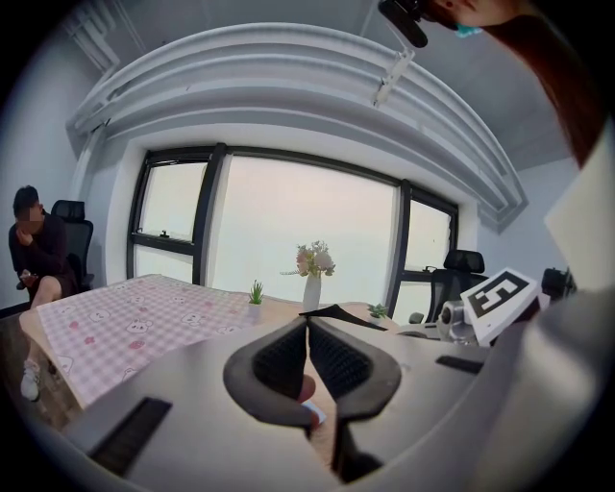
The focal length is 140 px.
Depth to pixel [399, 261], please. Measure in centimeters.
=> 117.0 cm
the camera and pixel [201, 325] less than 60 cm apart? (Y/N)
=> Y
Estimate how far from the lens pixel [343, 340] is. Measure in centimeters.
=> 6.8 cm
What's the distance from my viewpoint to pixel [203, 132], in centimeters?
=> 79.4 cm
How far does pixel [222, 239] sit from pixel [343, 340], in centimeters?
=> 125.2 cm
